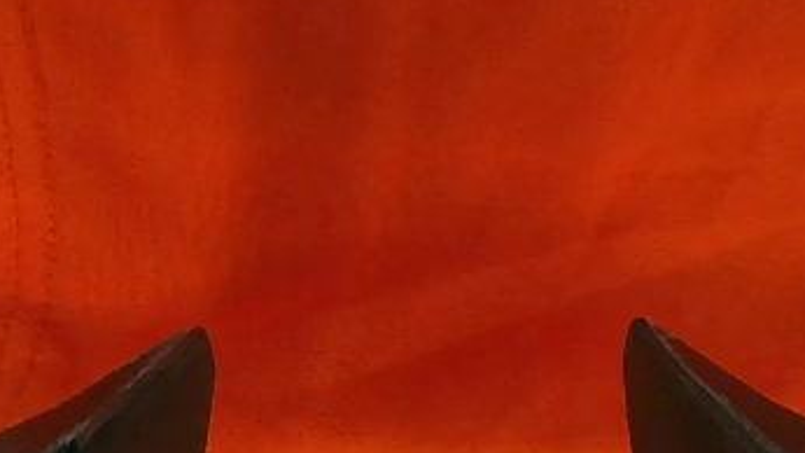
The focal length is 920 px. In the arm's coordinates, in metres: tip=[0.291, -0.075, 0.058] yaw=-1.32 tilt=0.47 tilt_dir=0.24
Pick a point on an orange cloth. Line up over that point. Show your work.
Orange cloth: at (397, 152)
Spot straight below the gripper: (414, 255)
Error right in the picture ≈ -0.003 m
Error up in the picture ≈ 0.021 m
Picture right, in the arm's axes = (cos(yaw), sin(yaw)) = (cos(-1.32), sin(-1.32)) = (0.248, -0.969)
Picture up, in the arm's axes = (-sin(yaw), cos(yaw)) = (0.969, 0.248)
Move = error right × picture right + error up × picture up = -0.003 × (0.248, -0.969) + 0.021 × (0.969, 0.248) = (0.020, 0.008) m
Target = tip + move = (0.291, -0.075) + (0.020, 0.008) = (0.311, -0.067) m
Distance to move = √(0.020² + 0.008²) = 0.022 m
Lined up to begin with (within 0.02 m)? 0.022 ≥ 0.02, so no
